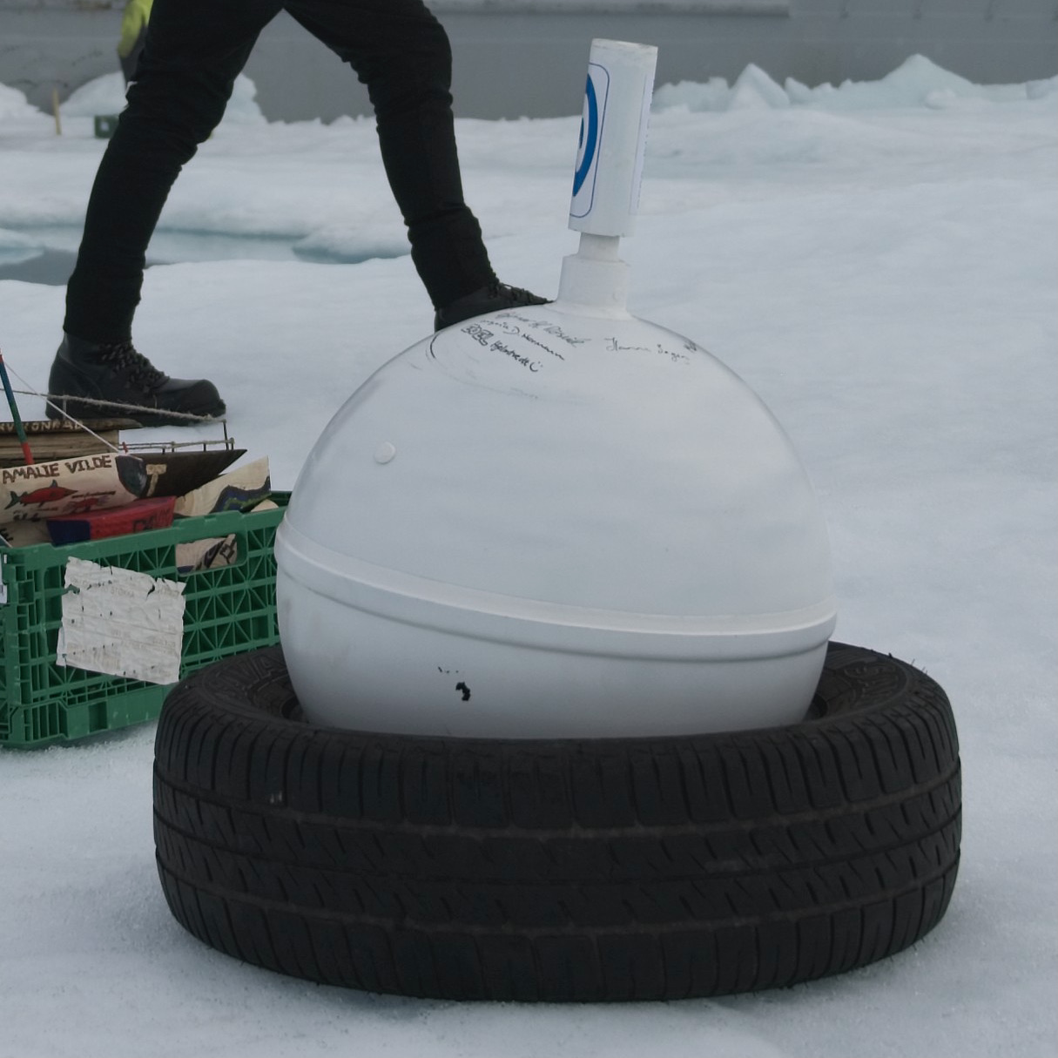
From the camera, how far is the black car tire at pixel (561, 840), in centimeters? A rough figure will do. about 154 cm
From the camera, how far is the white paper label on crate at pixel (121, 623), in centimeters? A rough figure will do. about 214 cm
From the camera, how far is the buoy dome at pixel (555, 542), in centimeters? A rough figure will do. about 159 cm
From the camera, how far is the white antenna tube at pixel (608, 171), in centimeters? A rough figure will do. about 179 cm
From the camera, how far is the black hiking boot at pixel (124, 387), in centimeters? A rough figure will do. about 323 cm
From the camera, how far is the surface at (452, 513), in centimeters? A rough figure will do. about 161 cm
